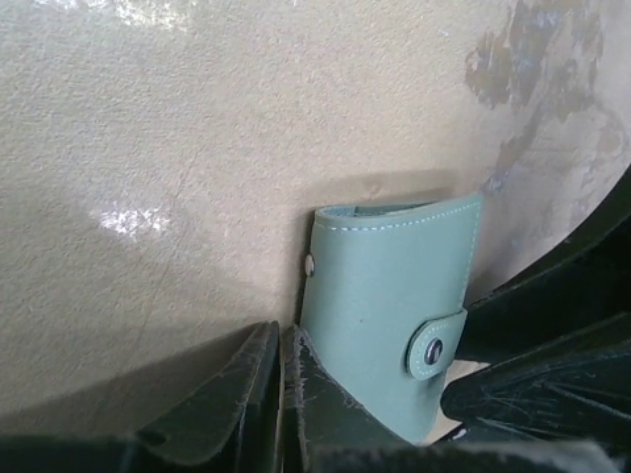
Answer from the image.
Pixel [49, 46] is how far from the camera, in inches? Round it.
Depth: 3 in.
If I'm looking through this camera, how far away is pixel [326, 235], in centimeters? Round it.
Pixel [326, 235] sits about 14 cm away.
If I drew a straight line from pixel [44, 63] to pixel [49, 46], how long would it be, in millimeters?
It's about 3 mm.
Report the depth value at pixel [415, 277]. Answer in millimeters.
That's 162 mm.
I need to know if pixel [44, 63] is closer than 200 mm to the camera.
yes
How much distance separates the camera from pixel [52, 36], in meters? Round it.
I'd estimate 0.09 m.
